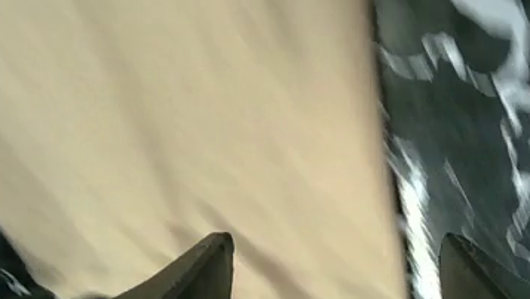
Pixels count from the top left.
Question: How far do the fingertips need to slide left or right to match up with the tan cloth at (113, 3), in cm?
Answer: 8.0 centimetres to the left

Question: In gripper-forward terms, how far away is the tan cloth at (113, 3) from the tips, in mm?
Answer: 99 millimetres

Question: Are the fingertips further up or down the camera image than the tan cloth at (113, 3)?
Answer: down

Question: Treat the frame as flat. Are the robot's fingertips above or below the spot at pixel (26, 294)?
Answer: above

